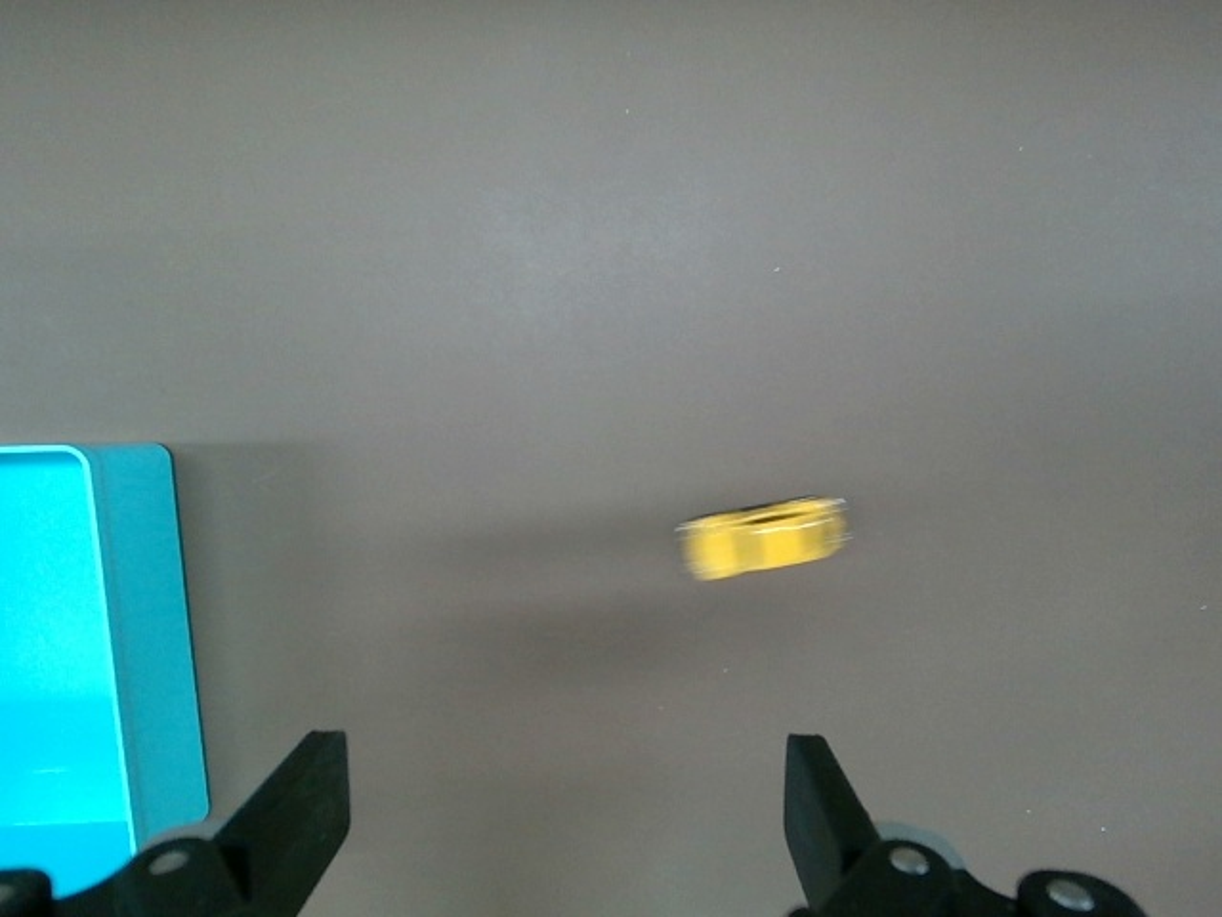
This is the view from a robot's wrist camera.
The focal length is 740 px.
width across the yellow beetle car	4.6 cm
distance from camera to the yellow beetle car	54.7 cm
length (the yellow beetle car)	12.2 cm
